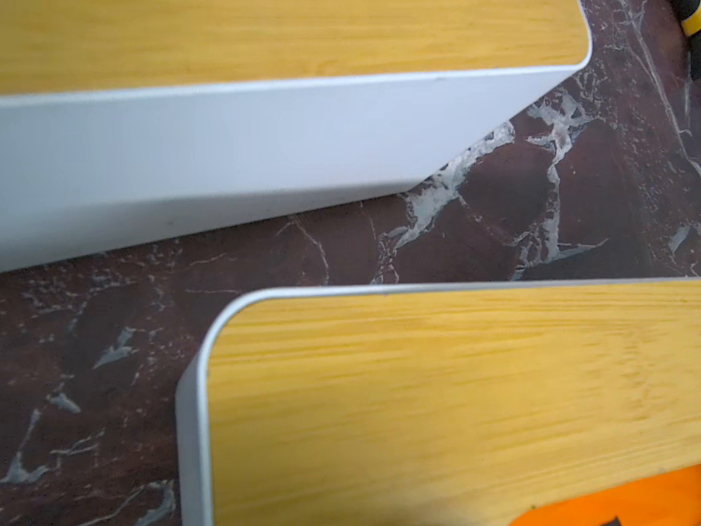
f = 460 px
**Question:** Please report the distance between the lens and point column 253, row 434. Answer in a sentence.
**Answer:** Point column 253, row 434 lies at roughly 8 cm from the camera.

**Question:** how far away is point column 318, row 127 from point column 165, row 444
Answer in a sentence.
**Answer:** The actual distance between point column 165, row 444 and point column 318, row 127 is close to 11 cm.

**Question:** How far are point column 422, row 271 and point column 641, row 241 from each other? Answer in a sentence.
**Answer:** The vector from point column 422, row 271 to point column 641, row 241 has a length of 17 cm.

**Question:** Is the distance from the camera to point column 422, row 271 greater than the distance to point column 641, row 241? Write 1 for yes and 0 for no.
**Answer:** 0

